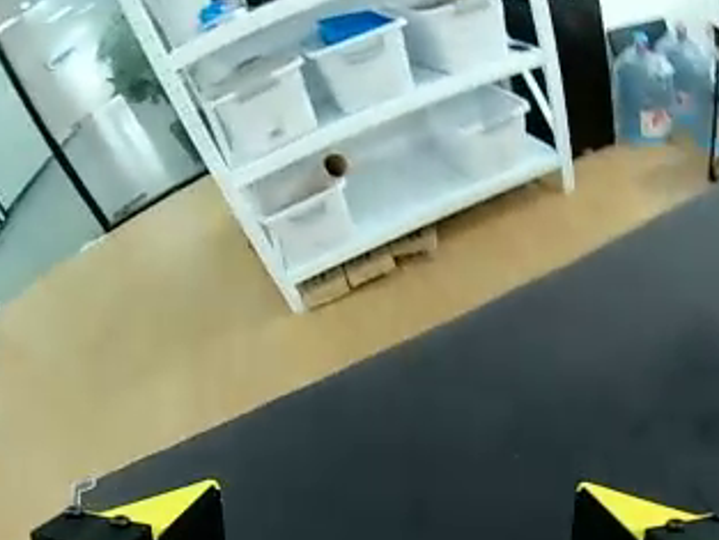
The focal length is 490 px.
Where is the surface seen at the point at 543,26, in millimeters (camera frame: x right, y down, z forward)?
(561, -786, 1317)

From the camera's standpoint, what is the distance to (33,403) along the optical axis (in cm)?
179.2

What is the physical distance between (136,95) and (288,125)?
1.769 meters

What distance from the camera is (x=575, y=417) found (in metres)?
0.328

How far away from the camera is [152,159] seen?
9.198 feet

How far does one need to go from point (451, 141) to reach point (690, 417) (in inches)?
56.72

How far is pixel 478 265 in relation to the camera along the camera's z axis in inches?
60.71

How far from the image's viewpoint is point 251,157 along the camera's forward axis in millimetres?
1375

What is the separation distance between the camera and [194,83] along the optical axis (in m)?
1.574

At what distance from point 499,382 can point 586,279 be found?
141 millimetres

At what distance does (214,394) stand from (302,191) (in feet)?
2.344

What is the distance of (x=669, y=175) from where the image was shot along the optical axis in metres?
1.556

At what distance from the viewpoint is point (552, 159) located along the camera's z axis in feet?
5.286

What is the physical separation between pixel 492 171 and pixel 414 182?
0.291 metres

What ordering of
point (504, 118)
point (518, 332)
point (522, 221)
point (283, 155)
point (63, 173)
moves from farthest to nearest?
point (63, 173) → point (522, 221) → point (504, 118) → point (283, 155) → point (518, 332)

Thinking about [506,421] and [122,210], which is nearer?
[506,421]

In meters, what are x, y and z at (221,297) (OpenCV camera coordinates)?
(-0.552, 0.104, 1.881)

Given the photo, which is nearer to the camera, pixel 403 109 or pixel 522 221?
pixel 403 109

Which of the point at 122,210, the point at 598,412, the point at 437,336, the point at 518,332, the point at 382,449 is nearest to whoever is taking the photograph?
the point at 598,412

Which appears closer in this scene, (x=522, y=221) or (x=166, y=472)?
(x=166, y=472)

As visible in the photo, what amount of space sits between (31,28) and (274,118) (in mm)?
2073

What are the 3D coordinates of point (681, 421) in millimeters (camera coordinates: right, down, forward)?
(237, 108, 288)

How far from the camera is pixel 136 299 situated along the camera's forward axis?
210.5cm
